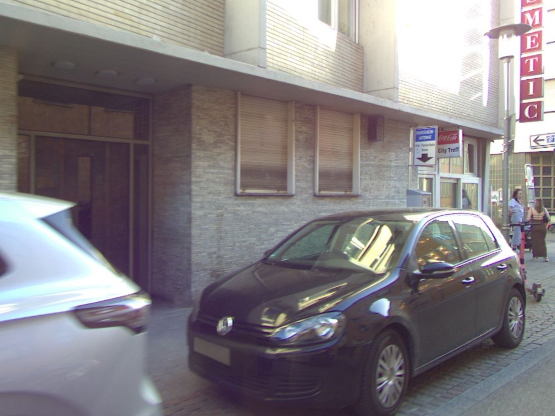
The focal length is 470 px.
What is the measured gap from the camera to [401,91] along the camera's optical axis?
10.0 metres

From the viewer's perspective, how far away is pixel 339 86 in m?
7.78

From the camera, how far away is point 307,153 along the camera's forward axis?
836 centimetres

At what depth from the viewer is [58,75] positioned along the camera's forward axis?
591 cm

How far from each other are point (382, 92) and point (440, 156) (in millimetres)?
3266

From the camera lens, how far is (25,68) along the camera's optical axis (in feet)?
18.1

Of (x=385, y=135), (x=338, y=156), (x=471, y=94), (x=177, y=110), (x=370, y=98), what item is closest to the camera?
(x=177, y=110)

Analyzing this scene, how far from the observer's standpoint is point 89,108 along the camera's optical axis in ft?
27.8

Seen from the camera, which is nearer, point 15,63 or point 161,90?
point 15,63

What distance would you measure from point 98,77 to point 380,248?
416 centimetres

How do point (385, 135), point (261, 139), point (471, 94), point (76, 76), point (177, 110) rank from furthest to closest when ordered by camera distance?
point (471, 94) > point (385, 135) > point (261, 139) > point (177, 110) > point (76, 76)

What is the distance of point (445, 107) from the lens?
37.1ft

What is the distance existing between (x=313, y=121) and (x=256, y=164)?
1443mm

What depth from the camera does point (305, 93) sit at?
25.4ft

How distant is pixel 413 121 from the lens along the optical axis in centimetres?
1015

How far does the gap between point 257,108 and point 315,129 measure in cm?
133

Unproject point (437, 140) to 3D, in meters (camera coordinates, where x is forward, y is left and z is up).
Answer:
(11.60, -3.63, 1.50)

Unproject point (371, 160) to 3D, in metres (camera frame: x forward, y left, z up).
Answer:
(9.63, -1.80, 0.91)

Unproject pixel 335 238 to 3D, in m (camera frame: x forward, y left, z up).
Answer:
(4.89, -0.57, -0.29)

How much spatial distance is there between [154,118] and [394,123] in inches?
207

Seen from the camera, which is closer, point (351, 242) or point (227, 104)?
point (351, 242)

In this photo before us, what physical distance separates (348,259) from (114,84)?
156 inches

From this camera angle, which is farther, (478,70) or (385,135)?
(478,70)
